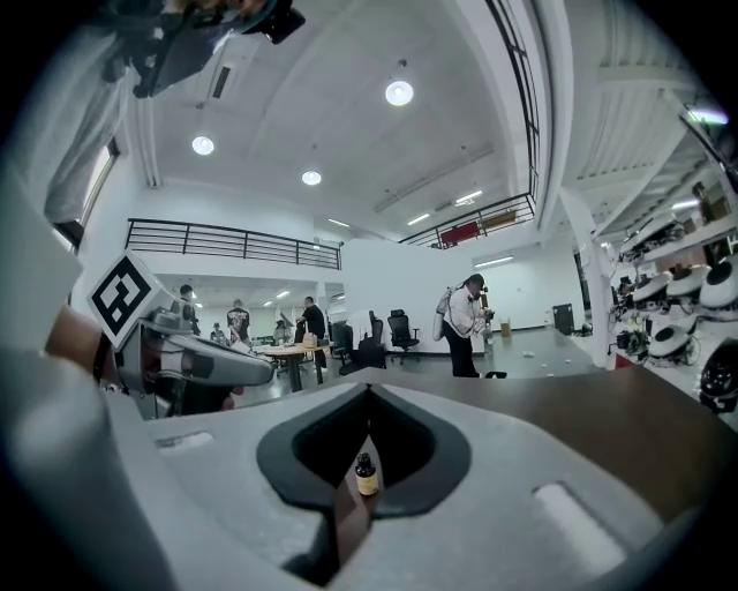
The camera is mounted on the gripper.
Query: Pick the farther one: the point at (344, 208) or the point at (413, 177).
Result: the point at (344, 208)
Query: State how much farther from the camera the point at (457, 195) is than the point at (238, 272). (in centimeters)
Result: 299 centimetres
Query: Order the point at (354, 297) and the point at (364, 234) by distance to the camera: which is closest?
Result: the point at (354, 297)
